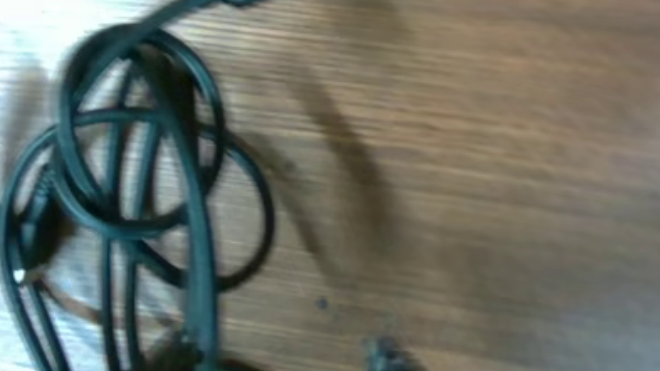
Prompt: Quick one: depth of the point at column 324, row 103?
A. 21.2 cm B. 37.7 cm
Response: A

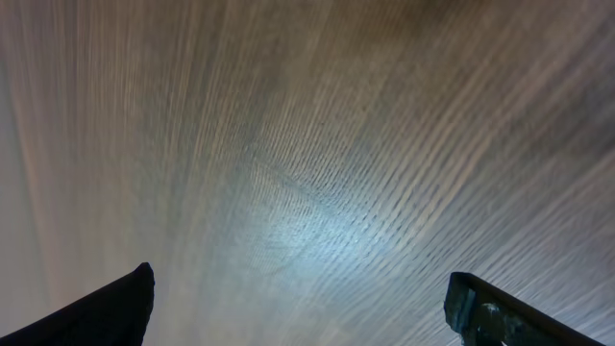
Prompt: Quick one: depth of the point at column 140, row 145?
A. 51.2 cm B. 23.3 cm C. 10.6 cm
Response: B

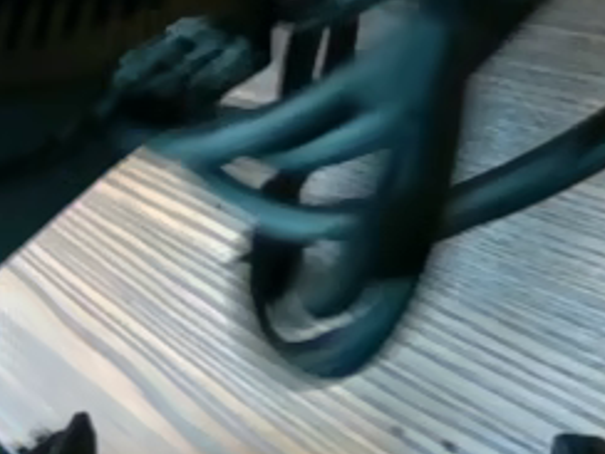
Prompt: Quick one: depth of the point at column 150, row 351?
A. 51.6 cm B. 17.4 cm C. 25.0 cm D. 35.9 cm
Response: D

